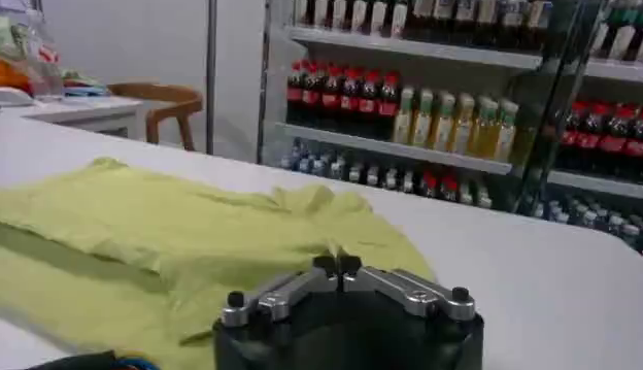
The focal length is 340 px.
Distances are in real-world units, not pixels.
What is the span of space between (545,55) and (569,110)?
0.673 ft

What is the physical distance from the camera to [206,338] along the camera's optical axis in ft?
0.801

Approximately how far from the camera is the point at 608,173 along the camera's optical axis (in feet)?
3.732

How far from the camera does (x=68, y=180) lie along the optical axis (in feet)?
1.540

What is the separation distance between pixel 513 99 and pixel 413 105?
41.2 centimetres

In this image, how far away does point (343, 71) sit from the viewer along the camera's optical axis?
1.297 meters

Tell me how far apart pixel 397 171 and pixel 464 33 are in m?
0.569

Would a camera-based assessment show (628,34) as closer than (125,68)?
Yes

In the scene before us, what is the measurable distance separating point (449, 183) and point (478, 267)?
37.18 inches

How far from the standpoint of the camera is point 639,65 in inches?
40.63

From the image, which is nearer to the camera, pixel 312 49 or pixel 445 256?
pixel 445 256

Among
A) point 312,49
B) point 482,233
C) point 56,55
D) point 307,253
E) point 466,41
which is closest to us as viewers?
point 307,253

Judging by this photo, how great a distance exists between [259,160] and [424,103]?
65.1 cm

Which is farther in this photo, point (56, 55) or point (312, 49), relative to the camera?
point (312, 49)

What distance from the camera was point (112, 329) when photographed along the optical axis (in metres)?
0.243

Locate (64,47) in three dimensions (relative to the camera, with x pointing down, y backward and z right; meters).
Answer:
(-0.878, -2.216, -1.650)

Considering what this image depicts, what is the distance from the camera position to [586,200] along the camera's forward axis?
1.285 meters

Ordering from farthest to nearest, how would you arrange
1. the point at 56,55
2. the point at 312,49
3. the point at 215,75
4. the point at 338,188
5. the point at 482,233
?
1. the point at 215,75
2. the point at 312,49
3. the point at 56,55
4. the point at 338,188
5. the point at 482,233

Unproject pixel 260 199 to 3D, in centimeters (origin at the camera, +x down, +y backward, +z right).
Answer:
(2.0, -47.9, -8.5)

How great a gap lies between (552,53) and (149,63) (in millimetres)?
2085

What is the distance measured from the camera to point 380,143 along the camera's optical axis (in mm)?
1261

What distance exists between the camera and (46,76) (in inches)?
37.07

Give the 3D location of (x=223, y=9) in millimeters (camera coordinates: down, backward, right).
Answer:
(-955, -1876, -536)
